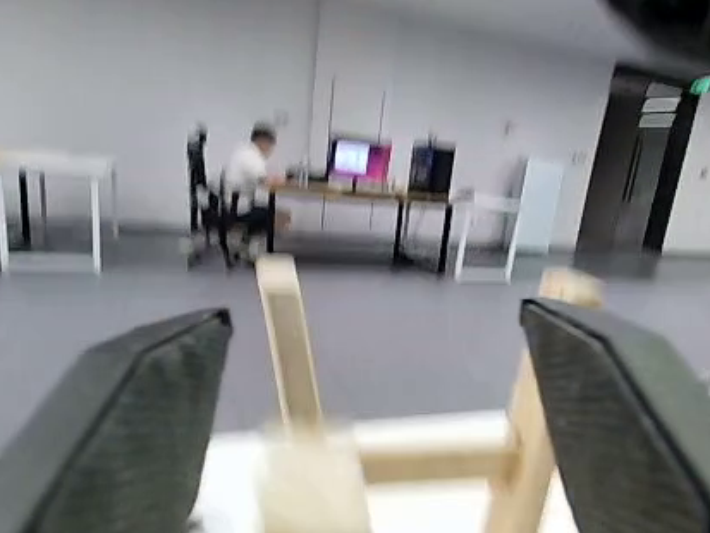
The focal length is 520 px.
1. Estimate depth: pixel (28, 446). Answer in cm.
6 centimeters
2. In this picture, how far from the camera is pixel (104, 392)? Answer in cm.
6 centimeters
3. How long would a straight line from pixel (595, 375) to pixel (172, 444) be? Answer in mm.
61 millimeters
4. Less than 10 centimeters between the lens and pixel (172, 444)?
yes
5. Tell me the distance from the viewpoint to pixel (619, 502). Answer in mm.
66 millimeters
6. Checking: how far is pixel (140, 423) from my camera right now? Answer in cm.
7 centimeters
